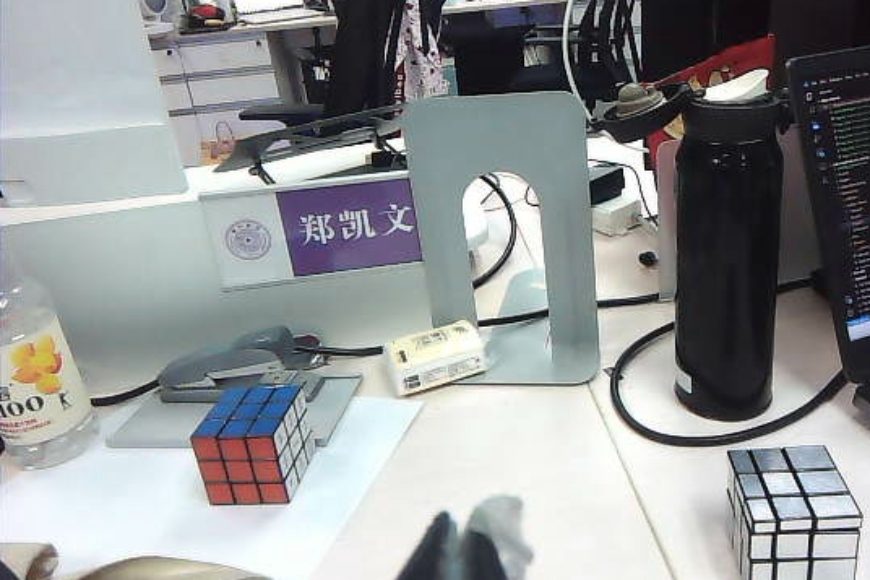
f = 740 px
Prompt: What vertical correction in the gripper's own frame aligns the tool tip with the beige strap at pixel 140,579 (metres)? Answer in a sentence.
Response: For the arm to point straight at the beige strap at pixel 140,579, its up/down shift in the end effector's frame is 0.321 metres down.

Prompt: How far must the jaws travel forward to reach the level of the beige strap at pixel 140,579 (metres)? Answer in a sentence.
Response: Depth-wise, along the approach, the beige strap at pixel 140,579 lies in front of the fingers by 0.200 metres.

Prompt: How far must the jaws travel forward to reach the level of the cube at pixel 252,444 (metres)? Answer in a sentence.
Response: Depth-wise, along the approach, the cube at pixel 252,444 lies in front of the fingers by 0.280 metres.

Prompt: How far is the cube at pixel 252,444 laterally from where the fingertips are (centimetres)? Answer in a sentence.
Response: The left-right offset of the cube at pixel 252,444 with respect to the end effector is 17.9 centimetres left.

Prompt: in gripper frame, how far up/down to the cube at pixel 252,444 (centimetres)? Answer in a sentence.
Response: The TCP, moving up or down in the gripper's frame to center on the cube at pixel 252,444, needs to go 29.3 centimetres down.

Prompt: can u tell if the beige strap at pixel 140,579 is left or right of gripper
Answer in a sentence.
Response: To reach the beige strap at pixel 140,579, the hand has to go left.

